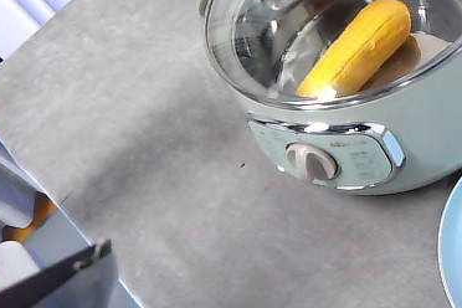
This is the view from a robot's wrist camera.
One statement says the corn at (358, 46) is right of the image centre; another says it is left. Which should be rejected, the first or the second? Answer: the second
In a selfie-style mirrored version of this photo, is the corn at (358, 46) on the left side? Answer: yes
